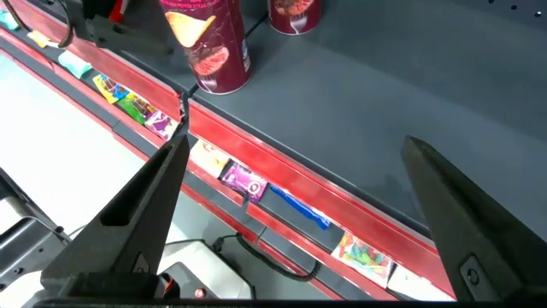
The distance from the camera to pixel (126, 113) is 0.824 meters.
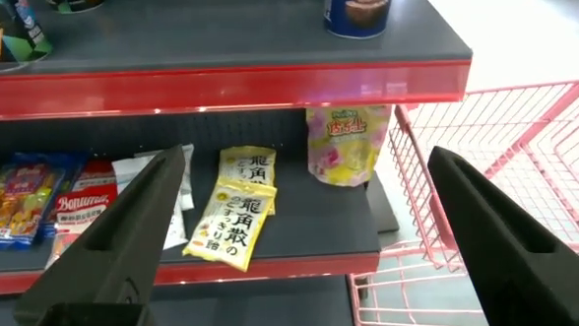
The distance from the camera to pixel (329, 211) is 0.688 meters.
